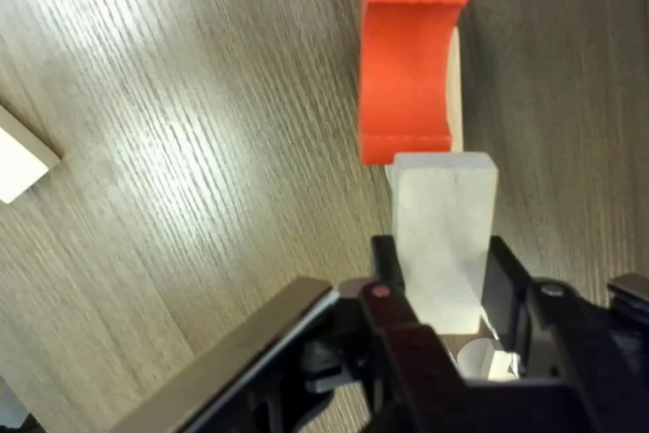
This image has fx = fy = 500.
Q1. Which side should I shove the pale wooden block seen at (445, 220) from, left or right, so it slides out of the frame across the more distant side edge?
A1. right

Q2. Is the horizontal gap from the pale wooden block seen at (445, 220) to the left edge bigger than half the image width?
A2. yes

